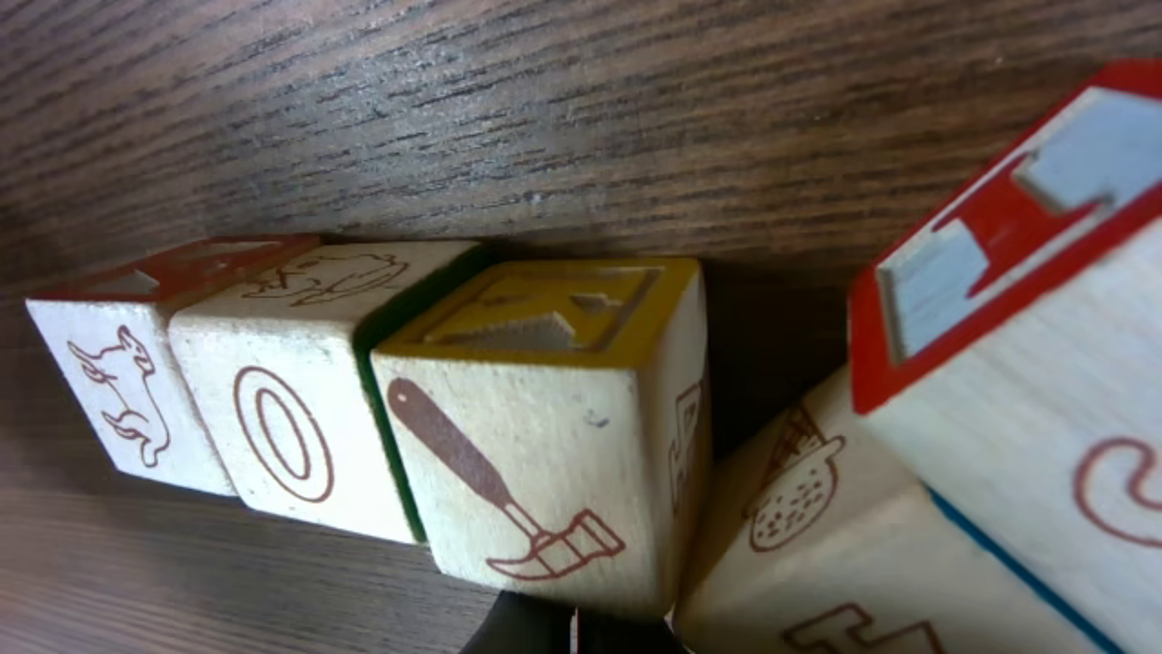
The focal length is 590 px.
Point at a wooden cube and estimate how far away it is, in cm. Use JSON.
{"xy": [541, 375], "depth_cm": 5.3}
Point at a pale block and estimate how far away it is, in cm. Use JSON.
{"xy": [276, 338], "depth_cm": 6.5}
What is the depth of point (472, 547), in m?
0.066
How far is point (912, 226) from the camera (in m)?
0.062
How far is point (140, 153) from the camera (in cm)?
10.3
